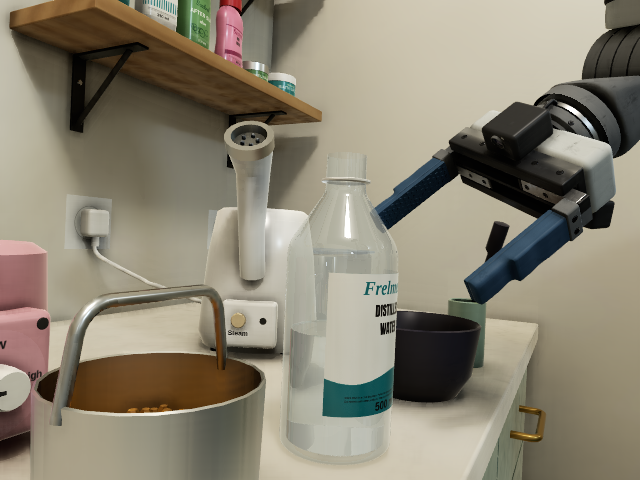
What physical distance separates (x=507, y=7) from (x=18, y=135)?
0.844m

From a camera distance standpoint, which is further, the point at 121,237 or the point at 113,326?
the point at 121,237

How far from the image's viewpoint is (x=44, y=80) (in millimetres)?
673

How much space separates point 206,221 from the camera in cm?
98.1

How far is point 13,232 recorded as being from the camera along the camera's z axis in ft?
2.115

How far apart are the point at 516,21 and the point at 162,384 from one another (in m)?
0.924

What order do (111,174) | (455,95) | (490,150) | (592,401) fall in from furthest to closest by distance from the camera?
1. (455,95)
2. (592,401)
3. (111,174)
4. (490,150)

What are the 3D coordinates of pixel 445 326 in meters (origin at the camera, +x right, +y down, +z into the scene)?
(0.124, 0.085, 0.493)

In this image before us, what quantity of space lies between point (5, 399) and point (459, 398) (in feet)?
1.108

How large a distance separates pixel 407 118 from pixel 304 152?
242 mm

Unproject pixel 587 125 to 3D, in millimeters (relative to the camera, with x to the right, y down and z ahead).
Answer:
(188, -80, 350)

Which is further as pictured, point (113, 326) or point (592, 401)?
point (592, 401)

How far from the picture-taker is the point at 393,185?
102.3 centimetres

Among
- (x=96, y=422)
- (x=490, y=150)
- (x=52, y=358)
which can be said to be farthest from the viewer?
(x=52, y=358)

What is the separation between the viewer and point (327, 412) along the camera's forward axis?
29.0 cm

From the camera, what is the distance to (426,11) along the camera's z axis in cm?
99.7

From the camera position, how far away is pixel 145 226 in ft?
2.764

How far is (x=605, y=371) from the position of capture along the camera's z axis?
2.779 ft

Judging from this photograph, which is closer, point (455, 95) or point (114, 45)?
point (114, 45)

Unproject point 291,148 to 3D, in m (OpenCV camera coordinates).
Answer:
(-0.065, -0.207, 1.133)

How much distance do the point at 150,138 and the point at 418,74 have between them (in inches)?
21.02

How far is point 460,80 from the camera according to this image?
3.166ft

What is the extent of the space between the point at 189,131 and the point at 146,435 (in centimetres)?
81.8
